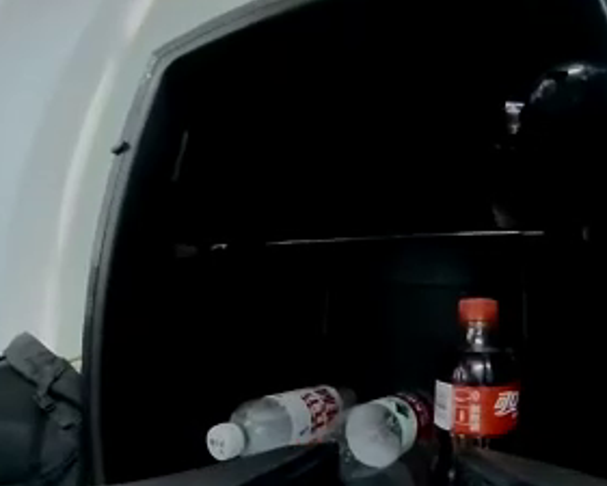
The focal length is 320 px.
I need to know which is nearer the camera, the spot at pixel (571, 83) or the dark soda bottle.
The nearer one is the spot at pixel (571, 83).
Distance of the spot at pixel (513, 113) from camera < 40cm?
yes
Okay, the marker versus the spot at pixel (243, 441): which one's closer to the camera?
This image doesn't seem to have a marker in it.
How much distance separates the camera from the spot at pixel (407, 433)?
Roughly 26.4cm from the viewpoint.
